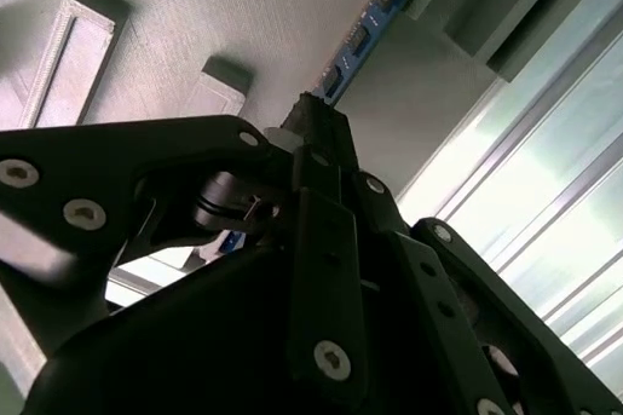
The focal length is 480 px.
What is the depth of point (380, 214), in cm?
11.8
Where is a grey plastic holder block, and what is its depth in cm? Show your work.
Position in the image: (91, 19)
Edge pixels: (45, 53), (101, 74)
Size in the image = √((101 - 45)² + (74 - 53)²) = 60 px
Physical size ≈ 1.9 cm
Distance = focal length × physical size / size in the image = 480 × 1.9 / 60 = 15.2 cm
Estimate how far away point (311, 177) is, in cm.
11.3
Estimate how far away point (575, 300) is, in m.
0.224
